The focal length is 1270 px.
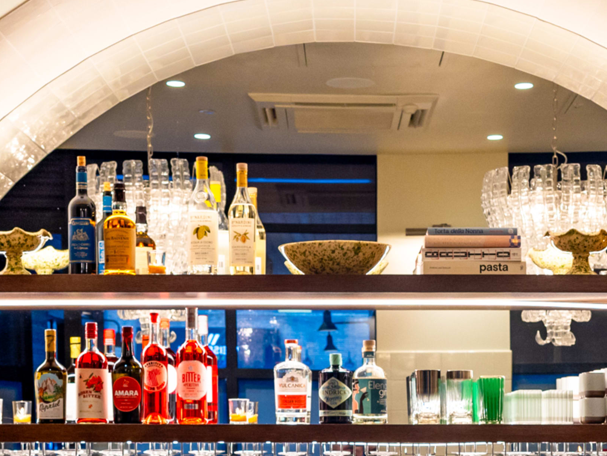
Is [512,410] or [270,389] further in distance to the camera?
[270,389]

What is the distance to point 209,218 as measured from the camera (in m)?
4.15

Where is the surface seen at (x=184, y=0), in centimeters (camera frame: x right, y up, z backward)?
(-39, 74, -423)

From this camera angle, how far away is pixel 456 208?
7.95 meters

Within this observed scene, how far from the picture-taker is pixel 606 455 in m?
4.16

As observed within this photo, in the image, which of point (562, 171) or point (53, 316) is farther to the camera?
point (53, 316)

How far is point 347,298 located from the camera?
160 inches

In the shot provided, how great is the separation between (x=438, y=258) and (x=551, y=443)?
0.81m

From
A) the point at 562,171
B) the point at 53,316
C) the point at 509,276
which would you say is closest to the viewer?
the point at 509,276

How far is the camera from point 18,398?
828 cm

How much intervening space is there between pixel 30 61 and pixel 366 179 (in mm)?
4157

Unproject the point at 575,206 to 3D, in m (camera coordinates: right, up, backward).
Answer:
(1.25, 0.10, -5.80)

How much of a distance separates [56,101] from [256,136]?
131 inches

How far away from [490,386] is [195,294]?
102 centimetres

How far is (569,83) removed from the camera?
4680 mm

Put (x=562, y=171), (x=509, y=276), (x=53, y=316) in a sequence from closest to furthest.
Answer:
(x=509, y=276) → (x=562, y=171) → (x=53, y=316)

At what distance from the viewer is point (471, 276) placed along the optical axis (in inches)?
156

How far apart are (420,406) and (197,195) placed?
103 cm

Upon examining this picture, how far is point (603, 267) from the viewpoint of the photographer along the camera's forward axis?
4.51m

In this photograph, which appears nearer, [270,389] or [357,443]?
[357,443]

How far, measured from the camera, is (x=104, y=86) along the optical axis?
4604 millimetres

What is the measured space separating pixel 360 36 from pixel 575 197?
5.49 ft

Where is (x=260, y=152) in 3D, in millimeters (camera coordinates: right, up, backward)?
(-271, 474, -8188)
